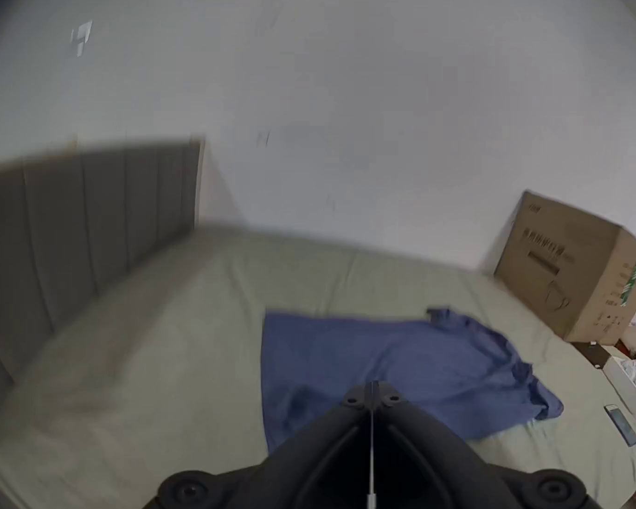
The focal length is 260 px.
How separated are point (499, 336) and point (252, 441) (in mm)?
648

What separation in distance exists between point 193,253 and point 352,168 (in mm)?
687

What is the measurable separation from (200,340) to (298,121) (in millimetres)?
877

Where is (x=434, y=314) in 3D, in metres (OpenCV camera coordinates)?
(0.323, 0.168, 0.674)

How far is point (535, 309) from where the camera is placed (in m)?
0.84

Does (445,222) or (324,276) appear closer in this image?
(324,276)

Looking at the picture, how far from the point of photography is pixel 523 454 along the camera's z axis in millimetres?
271

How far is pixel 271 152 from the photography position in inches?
41.02

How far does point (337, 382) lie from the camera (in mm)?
432

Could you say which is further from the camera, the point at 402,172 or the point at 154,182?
the point at 402,172

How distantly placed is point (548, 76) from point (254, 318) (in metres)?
1.66

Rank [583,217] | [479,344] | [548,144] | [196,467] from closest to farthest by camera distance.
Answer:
[196,467] → [479,344] → [583,217] → [548,144]

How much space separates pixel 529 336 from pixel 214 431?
92.2 cm

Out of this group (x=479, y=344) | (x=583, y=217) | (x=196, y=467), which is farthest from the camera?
(x=583, y=217)

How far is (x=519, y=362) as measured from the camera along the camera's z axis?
1.595 ft

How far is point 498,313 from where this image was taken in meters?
0.78

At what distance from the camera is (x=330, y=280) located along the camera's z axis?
2.629ft

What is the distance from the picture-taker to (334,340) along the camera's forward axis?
0.54m

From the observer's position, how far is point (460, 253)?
116.6cm

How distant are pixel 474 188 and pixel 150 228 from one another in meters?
1.29

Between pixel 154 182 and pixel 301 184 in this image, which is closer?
pixel 154 182

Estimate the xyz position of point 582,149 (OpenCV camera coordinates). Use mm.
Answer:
(1414, -649, 875)

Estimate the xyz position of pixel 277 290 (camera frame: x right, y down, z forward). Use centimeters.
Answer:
(-11.0, 9.3, 69.8)
